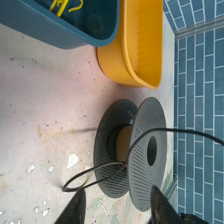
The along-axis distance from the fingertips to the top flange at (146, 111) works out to 156 mm.
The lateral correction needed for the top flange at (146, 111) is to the right.
